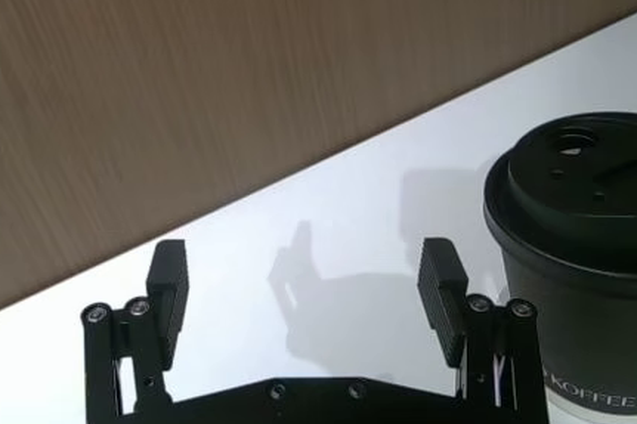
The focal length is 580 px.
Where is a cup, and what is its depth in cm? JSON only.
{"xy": [618, 269], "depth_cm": 17.8}
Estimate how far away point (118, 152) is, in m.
0.37
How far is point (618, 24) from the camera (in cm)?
52.4
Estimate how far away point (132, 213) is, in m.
0.40
